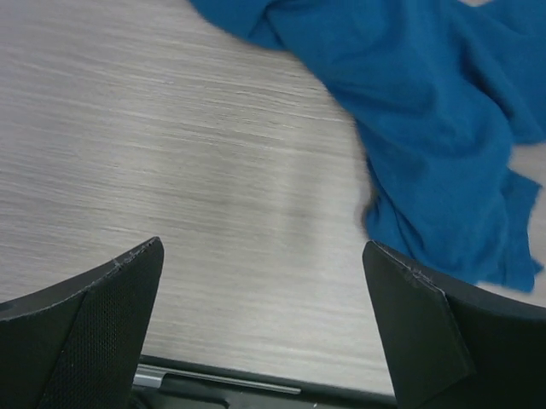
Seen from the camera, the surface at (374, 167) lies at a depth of thirty-one centimetres.
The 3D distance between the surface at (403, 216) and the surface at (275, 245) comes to twelve centimetres.
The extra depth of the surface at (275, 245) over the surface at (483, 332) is twenty-six centimetres.
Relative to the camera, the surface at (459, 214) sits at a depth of twenty-nine centimetres.
